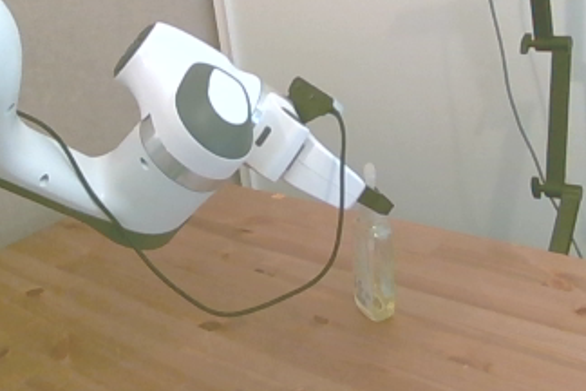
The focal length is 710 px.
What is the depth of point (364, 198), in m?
0.797
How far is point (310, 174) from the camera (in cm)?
68.7
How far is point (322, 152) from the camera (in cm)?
68.6
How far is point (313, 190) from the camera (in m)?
0.689
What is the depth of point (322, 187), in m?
0.690
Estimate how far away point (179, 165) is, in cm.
61.2
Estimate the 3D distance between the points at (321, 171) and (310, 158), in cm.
1.6
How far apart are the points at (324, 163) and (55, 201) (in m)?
0.250
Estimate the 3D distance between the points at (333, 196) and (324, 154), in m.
0.043
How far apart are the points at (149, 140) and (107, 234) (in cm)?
10.0
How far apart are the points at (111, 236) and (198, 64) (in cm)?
17.5
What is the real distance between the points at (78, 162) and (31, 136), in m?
0.052
